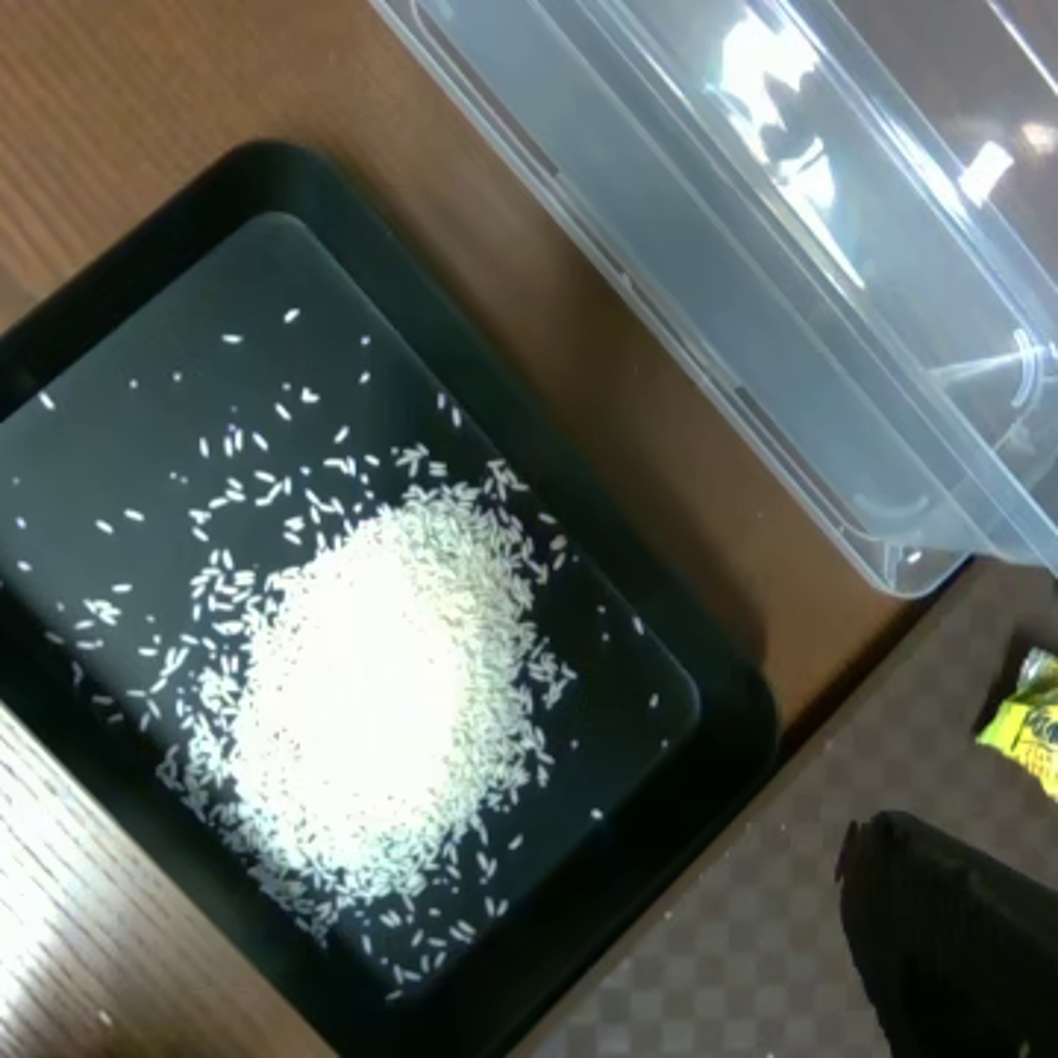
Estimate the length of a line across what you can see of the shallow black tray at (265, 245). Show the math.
True size ≈ 29.1 cm
Edge pixels: (45, 304), (629, 921)
Size in the image = √((629 − 45)² + (921 − 304)²) = 850 px
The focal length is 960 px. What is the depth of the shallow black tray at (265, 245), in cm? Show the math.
Distance = focal length × true size ÷ size in the image = 960 × 29.1 ÷ 850 = 32.9 cm
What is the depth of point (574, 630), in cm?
35.3
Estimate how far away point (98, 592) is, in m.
0.326
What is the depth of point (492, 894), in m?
0.345
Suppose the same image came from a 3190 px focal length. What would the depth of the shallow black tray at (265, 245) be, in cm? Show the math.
Distance = focal length × true size ÷ size in the image = 3190 × 29.1 ÷ 850 = 109.2 cm
